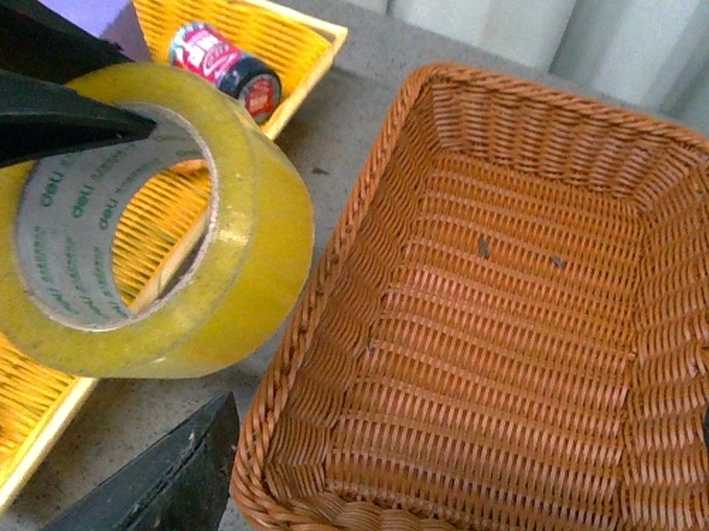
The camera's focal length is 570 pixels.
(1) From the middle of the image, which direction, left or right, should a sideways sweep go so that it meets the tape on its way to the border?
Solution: left
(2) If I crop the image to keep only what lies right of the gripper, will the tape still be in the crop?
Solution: no
